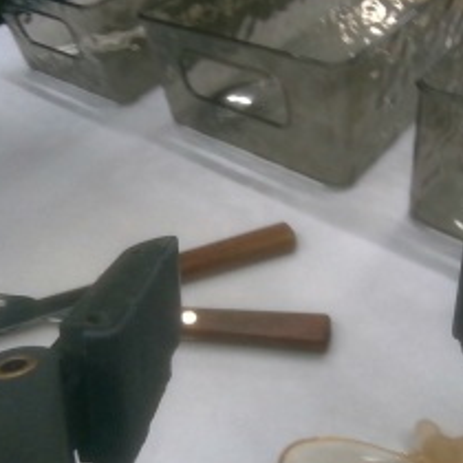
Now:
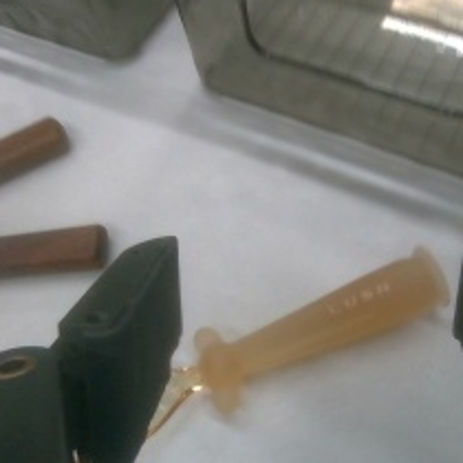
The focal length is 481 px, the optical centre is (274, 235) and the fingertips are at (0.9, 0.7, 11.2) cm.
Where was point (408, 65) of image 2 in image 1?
out of view
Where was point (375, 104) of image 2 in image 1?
out of view
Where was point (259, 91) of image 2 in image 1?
out of view
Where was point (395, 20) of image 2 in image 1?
out of view
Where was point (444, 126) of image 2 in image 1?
out of view
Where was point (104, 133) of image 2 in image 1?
[323, 241]
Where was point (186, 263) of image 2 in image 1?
[399, 361]
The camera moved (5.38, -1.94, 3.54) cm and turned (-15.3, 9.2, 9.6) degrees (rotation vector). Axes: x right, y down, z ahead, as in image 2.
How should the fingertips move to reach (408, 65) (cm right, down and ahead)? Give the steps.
In image 1: out of view, so can't triangulate
Depth ~ 14.8 cm
Right of the camera = (x - centre x) * depth / focal length = (408 - 274) * 14.8 / 481 = 4.1 cm
Down from the camera = (y - centre y) * depth / focal length = (65 - 235) * 14.8 / 481 = -5.2 cm
Offset = (right, down, depth) - fingertips = (4.1, -5.2, 14.8) - (0.9, 0.7, 11.2) = (3.2, -5.9, 3.6) cm
Between the fingers? no
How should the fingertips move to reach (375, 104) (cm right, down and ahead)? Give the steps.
In image 1: out of view, so can't triangulate
Depth ~ 16.9 cm
Right of the camera = (x - centre x) * depth / focal length = (375 - 274) * 16.9 / 481 = 3.5 cm
Down from the camera = (y - centre y) * depth / focal length = (104 - 235) * 16.9 / 481 = -4.6 cm
Offset = (right, down, depth) - fingertips = (3.5, -4.6, 16.9) - (0.9, 0.7, 11.2) = (2.6, -5.3, 5.7) cm
Between the fingers? no
